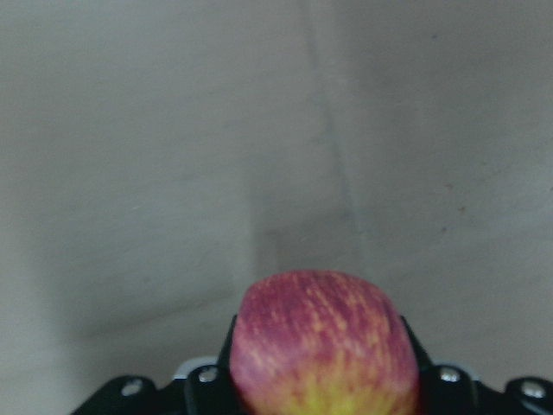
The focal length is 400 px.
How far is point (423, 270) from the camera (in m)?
0.200
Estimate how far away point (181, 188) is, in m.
0.193
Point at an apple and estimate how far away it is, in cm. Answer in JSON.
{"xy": [321, 347], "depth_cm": 10.2}
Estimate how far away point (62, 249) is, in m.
0.192
